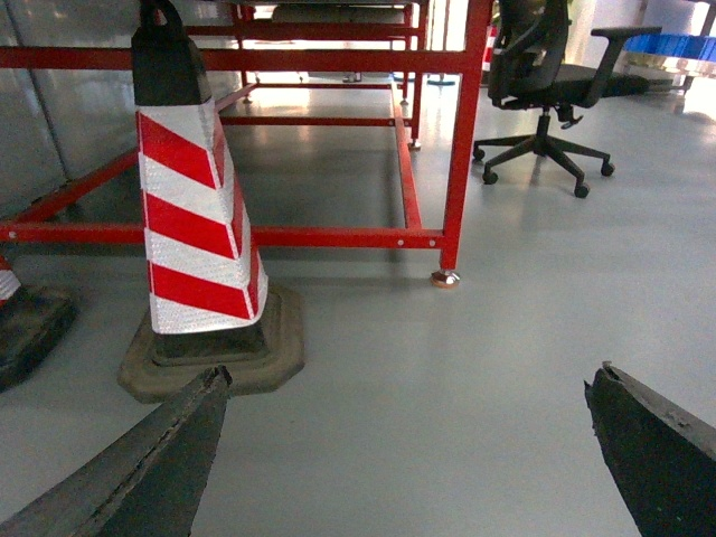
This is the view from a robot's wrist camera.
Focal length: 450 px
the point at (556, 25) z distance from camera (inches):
61.7
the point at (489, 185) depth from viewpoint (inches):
75.0
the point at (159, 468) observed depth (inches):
3.0
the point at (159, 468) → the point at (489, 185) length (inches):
77.1
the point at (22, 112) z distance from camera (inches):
55.3
